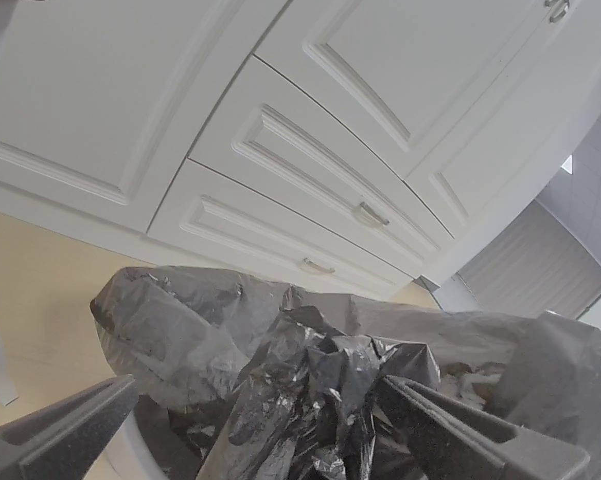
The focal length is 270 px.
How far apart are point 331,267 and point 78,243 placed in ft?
1.904

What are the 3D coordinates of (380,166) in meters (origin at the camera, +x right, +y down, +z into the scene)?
(0.159, -0.143, 0.516)

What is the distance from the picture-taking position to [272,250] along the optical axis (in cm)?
58.4

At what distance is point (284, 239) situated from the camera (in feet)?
1.875

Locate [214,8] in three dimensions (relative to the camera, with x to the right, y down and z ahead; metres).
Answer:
(-0.095, -0.293, 0.260)

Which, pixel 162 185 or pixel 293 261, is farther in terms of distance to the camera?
pixel 293 261

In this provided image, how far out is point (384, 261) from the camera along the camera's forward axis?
2.442ft

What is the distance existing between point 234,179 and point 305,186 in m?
0.133

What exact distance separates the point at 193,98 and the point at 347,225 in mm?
403

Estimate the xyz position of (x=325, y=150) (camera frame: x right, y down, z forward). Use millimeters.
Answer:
(45, -154, 454)

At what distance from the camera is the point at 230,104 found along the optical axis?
13.88 inches

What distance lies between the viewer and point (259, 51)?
1.034 ft

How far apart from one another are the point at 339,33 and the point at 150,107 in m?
0.289

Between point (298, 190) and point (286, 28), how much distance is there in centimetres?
27.1

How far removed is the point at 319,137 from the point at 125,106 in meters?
0.303

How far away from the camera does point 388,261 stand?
754 mm

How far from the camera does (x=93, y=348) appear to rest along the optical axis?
31.3 cm

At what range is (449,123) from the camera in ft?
1.631

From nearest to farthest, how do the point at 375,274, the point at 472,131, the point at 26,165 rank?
the point at 26,165 < the point at 472,131 < the point at 375,274

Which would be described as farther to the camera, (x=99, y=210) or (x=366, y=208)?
(x=366, y=208)

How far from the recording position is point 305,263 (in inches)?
25.41

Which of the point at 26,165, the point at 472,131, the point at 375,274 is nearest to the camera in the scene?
the point at 26,165

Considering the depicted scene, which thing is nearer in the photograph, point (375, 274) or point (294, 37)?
point (294, 37)
